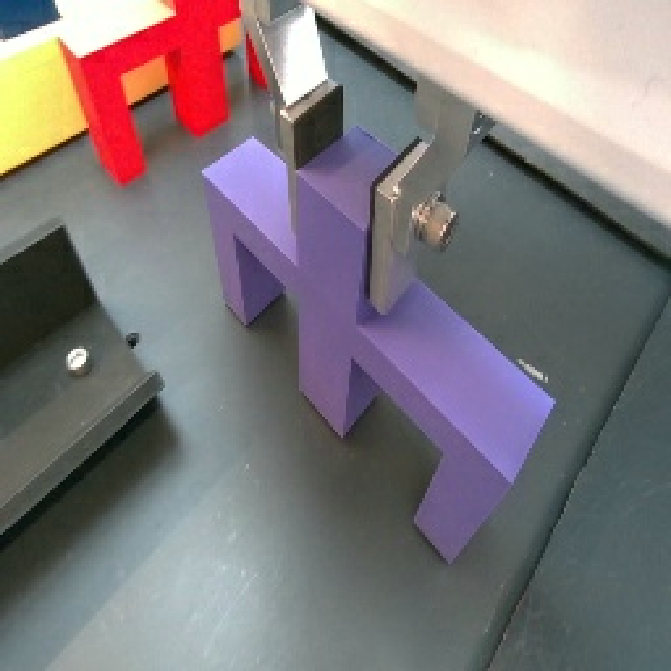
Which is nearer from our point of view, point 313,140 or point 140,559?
point 313,140

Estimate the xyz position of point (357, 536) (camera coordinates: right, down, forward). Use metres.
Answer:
(0.013, 0.068, 0.184)

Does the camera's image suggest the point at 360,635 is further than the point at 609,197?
No

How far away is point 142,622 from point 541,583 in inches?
6.42

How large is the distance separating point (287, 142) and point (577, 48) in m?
0.087

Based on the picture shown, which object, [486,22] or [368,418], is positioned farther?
[368,418]

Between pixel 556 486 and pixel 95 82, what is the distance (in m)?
0.304

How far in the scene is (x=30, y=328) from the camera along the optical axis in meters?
0.205

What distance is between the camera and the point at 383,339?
144mm

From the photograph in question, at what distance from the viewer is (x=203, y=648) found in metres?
0.162

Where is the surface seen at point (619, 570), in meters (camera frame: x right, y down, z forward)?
(0.111, 0.067, 0.155)

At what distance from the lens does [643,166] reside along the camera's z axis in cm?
6.0

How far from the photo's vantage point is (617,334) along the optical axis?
9.60 inches

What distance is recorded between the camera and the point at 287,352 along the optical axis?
0.227 metres

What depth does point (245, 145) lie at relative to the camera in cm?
19.3

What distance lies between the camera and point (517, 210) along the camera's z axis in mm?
290

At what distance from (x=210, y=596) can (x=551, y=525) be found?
0.156 m
